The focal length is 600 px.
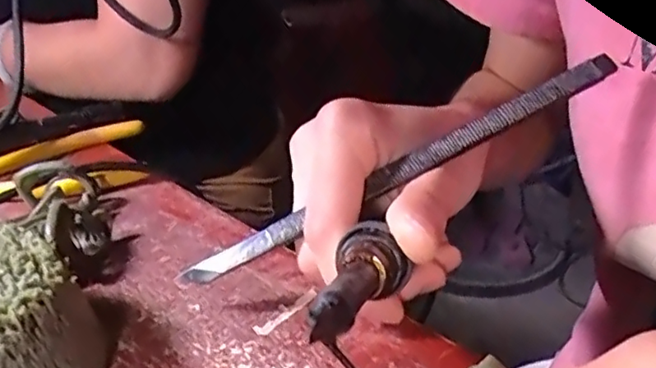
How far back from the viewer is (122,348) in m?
0.21

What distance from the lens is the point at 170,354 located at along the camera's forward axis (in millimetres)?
208

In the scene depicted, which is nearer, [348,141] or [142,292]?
[348,141]

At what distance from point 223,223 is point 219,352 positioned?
0.09m

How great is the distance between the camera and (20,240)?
20.7cm

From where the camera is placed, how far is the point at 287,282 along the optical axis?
0.778ft

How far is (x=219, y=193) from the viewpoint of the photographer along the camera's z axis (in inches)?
26.33

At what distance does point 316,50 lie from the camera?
177.9 cm

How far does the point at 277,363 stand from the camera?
7.80 inches

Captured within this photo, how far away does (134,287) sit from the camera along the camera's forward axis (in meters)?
0.24

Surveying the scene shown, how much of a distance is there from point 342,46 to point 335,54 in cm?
3.5

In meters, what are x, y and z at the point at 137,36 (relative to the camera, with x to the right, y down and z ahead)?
(-0.155, -0.120, 0.488)

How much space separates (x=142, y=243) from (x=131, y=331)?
0.211ft

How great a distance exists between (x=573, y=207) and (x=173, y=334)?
267mm

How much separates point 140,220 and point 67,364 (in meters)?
0.12

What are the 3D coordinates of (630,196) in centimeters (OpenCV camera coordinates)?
(11.1, 0.5, 22.0)

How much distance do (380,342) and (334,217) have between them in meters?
0.04

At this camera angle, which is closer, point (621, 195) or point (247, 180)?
point (621, 195)

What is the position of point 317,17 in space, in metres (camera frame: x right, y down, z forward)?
(-0.032, -0.519, 1.874)

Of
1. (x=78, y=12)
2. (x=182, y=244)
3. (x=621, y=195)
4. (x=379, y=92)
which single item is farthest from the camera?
(x=379, y=92)

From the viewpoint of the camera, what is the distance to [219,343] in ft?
0.69

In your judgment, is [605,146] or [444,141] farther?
[605,146]

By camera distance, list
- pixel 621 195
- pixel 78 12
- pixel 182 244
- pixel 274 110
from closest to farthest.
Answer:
pixel 621 195, pixel 182 244, pixel 78 12, pixel 274 110
